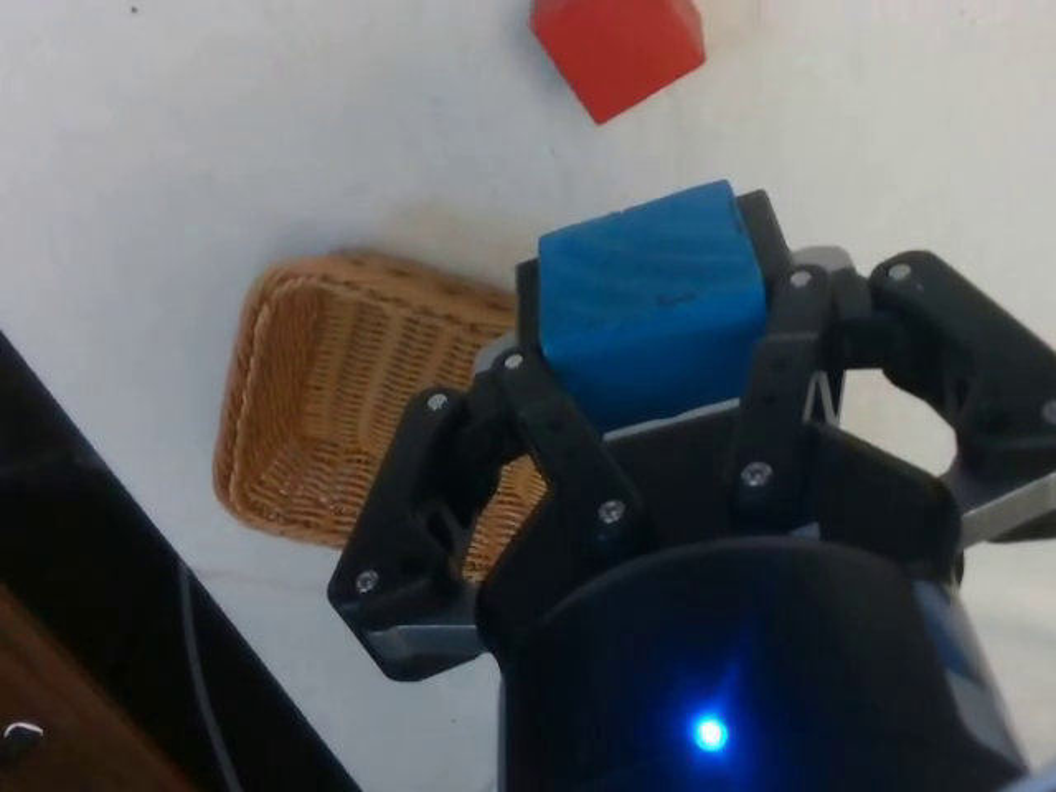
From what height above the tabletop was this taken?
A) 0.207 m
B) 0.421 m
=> B
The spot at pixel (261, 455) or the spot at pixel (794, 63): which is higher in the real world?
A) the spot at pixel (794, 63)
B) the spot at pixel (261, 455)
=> B
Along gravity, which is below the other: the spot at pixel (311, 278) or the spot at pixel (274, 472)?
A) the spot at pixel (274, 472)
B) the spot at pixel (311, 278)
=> A
